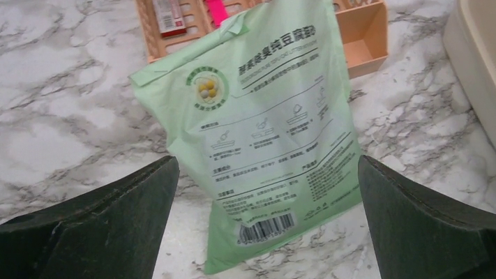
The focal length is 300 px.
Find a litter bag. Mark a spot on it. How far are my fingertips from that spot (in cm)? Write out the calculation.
Where the fingertips would meet: at (267, 161), depth ≈ 14.9 cm
Litter bag: at (245, 95), depth ≈ 33.7 cm
Forward = object depth - fingertip depth = 33.7 - 14.9 = 18.8 cm
Right of the fingertips ≈ -3.4 cm
Down from the fingertips ≈ -5.0 cm
Total distance = sqrt(forward^2 + right^2 + down^2) = sqrt(18.8^2 + (-3.4)^2 + (-5.0)^2) = 19.7 cm
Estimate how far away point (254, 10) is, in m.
0.335
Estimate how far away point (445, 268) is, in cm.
7.1
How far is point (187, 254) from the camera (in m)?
0.375
